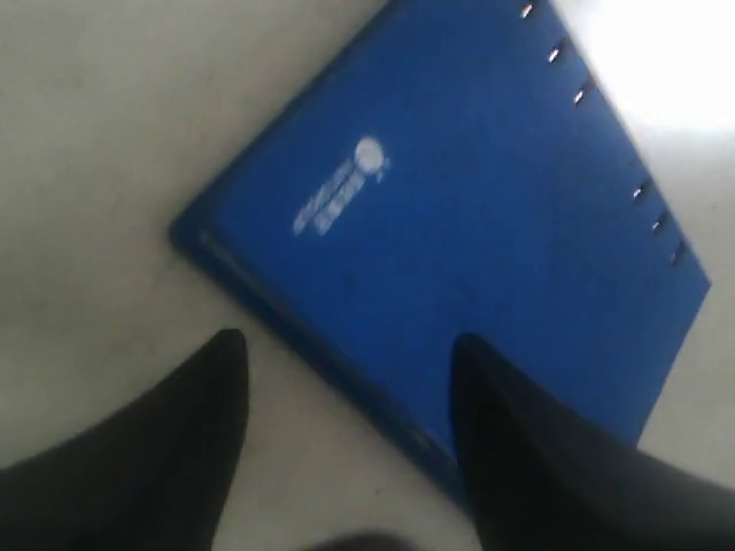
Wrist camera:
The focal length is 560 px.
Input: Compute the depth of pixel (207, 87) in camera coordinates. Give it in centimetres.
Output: Seen from the camera, pixel (207, 87) lies at a depth of 14.6 centimetres.
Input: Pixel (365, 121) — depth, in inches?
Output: From the viewpoint of this photo, pixel (365, 121) is 6.2 inches away.
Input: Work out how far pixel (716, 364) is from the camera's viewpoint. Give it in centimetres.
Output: In this image, the depth of pixel (716, 364) is roughly 30.2 centimetres.
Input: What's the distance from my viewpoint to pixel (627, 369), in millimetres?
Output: The distance from the camera to pixel (627, 369) is 226 millimetres.
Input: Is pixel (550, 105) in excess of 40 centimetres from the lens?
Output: no
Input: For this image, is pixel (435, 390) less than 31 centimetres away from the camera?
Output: yes
